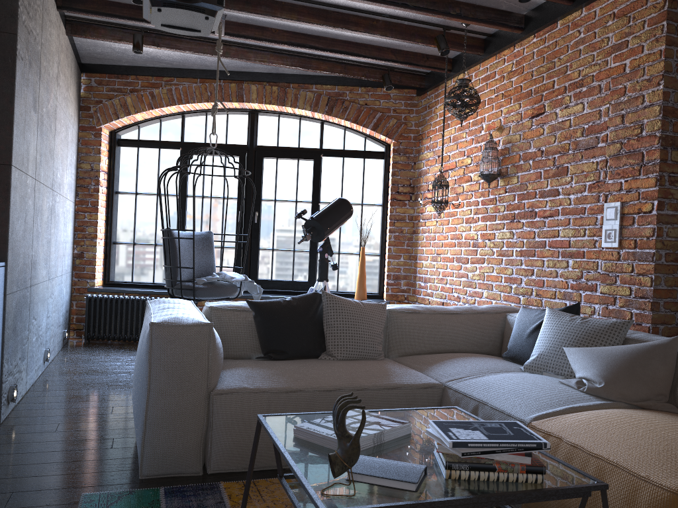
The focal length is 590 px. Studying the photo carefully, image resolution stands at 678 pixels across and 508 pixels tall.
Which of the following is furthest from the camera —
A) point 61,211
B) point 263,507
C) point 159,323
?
point 61,211

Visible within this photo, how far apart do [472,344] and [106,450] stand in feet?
6.99

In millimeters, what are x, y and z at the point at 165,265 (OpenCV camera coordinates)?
(-1278, 57, 4318)

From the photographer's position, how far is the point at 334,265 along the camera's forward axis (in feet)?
17.0

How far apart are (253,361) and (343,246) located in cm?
4071

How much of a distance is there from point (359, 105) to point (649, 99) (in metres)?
3.13

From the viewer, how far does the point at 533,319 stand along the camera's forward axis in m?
3.27

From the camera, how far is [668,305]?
3.11 meters

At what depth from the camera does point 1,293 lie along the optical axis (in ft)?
9.73

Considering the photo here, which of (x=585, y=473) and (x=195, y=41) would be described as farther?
(x=195, y=41)

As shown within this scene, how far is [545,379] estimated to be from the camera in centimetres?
272

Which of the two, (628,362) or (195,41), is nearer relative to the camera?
(628,362)

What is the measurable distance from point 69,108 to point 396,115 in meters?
3.01

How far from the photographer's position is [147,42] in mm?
4839

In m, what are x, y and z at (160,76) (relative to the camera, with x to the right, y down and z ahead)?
(-1.76, -1.80, 5.81)

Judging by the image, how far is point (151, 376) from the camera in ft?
7.88

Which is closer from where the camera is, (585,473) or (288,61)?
(585,473)

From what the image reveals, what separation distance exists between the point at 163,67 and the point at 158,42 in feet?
3.17

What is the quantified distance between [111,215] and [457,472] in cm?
537

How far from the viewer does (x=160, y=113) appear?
19.5 ft

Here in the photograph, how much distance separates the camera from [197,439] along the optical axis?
246 cm

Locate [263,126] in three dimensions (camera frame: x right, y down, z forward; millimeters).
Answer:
(-5609, -9761, 43440)

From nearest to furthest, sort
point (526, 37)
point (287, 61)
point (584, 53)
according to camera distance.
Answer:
point (584, 53) → point (526, 37) → point (287, 61)
